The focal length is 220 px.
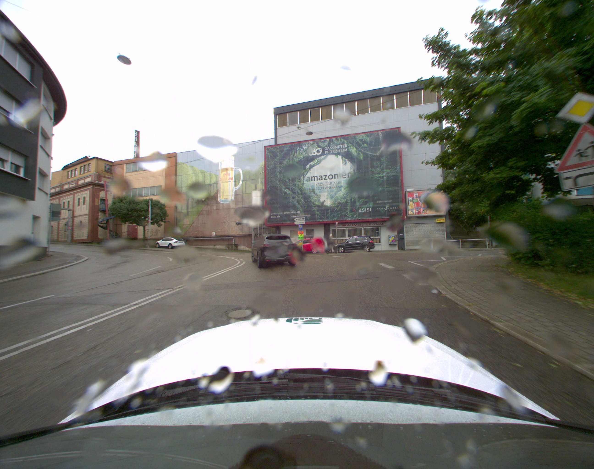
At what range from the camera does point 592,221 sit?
17.2ft

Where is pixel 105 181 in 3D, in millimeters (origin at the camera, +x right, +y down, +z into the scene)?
(-38788, -10047, 44103)

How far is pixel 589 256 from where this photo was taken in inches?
210

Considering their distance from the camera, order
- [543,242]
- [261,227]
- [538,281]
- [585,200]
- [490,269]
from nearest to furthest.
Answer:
[538,281], [543,242], [490,269], [585,200], [261,227]

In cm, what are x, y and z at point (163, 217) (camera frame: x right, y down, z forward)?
(-2272, -255, 3680)

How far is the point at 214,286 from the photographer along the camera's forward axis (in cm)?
673

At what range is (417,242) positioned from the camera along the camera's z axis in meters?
24.0

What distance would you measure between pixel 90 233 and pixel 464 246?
5938cm

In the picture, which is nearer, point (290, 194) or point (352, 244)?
point (352, 244)

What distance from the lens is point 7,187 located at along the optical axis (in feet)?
38.6

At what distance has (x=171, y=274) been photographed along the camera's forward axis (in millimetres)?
9247

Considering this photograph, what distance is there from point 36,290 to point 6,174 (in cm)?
962

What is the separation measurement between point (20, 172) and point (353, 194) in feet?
82.8

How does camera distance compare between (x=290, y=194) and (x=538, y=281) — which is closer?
(x=538, y=281)

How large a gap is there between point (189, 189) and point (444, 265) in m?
41.9

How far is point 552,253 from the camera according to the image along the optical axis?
6217mm

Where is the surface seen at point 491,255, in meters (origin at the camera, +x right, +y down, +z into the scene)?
(9.95, 1.15, 11.62)

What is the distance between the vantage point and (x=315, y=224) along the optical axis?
26.9 metres

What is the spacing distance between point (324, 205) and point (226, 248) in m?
19.4

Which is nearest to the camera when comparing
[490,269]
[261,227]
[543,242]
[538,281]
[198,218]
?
[538,281]

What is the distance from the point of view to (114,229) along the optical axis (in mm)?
44381

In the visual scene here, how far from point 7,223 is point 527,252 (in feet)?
77.6

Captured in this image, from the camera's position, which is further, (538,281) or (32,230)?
(32,230)
